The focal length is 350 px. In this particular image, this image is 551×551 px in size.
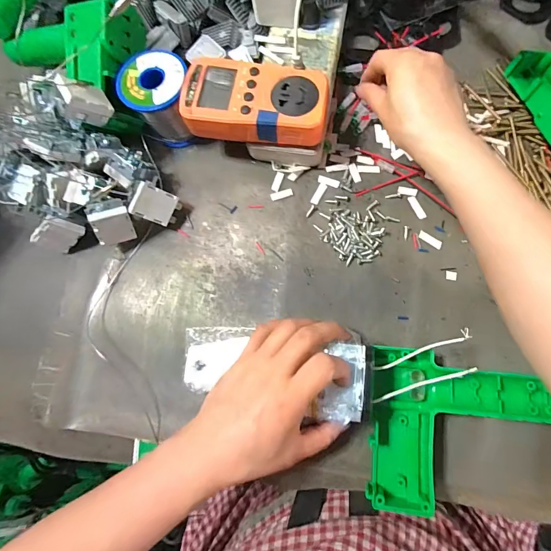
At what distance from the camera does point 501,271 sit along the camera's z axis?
0.221 m

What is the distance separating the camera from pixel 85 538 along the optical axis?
0.253 m

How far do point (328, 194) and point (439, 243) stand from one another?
0.384ft

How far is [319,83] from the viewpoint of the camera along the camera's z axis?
29.4 centimetres

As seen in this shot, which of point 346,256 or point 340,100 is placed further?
point 340,100

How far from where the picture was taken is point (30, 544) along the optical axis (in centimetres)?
26.0

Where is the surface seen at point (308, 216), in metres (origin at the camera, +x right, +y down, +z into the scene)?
(0.035, -0.060, 0.342)

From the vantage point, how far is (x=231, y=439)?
254mm

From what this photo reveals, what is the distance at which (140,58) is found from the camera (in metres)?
0.333

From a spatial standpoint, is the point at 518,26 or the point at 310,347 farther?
the point at 518,26

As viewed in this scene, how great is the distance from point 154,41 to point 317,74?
0.201m

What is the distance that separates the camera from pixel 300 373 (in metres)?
0.256

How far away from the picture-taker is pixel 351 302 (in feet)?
1.057

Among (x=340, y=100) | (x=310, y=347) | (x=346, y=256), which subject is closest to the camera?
(x=310, y=347)

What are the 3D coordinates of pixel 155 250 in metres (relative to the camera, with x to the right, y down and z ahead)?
(-0.113, -0.027, 0.359)

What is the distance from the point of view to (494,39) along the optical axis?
35.2 cm

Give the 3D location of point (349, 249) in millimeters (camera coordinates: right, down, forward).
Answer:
(72, -26, 327)

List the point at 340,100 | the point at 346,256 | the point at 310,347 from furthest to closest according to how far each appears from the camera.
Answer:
the point at 340,100 > the point at 346,256 > the point at 310,347

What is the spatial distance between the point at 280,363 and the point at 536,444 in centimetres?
20.9

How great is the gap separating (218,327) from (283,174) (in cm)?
16.2

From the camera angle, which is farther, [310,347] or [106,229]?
[106,229]

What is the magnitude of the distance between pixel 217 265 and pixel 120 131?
0.168m

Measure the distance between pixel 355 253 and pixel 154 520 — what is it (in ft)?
0.804
